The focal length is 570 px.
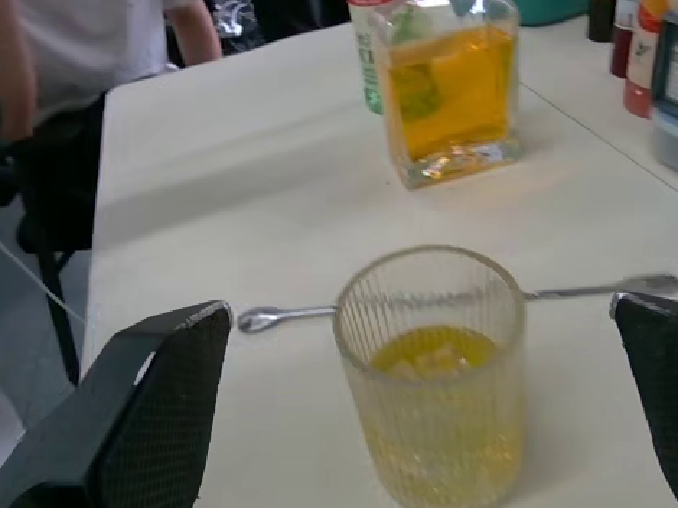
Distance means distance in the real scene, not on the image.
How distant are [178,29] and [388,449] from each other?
1100mm

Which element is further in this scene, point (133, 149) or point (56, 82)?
point (56, 82)

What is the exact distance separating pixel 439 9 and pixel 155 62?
842 mm

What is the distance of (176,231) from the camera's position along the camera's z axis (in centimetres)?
42.1

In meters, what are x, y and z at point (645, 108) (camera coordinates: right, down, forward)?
(0.235, -0.111, 0.423)

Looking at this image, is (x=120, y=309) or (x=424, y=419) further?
(x=120, y=309)

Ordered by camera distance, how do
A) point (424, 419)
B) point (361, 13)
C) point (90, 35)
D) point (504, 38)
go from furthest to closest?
point (90, 35)
point (361, 13)
point (504, 38)
point (424, 419)

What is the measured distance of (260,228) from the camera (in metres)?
0.404

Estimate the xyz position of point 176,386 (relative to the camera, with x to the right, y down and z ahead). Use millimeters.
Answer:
(-22, 18, 76)

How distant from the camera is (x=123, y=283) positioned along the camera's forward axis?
38.4 cm

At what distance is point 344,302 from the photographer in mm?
209

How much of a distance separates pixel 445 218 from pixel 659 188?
14.3cm

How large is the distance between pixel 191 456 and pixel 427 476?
0.149m

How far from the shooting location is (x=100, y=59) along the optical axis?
100.3cm

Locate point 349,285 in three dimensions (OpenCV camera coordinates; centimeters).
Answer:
(0.4, 1.2, 21.3)

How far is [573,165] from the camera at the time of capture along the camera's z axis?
1.311 ft

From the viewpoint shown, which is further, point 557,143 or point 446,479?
point 557,143

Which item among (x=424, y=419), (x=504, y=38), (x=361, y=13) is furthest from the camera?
(x=361, y=13)

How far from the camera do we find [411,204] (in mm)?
399

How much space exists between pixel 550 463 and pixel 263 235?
0.788 feet

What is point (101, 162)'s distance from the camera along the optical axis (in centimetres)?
53.2

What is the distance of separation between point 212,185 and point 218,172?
1.9cm

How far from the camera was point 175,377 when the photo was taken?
0.075m
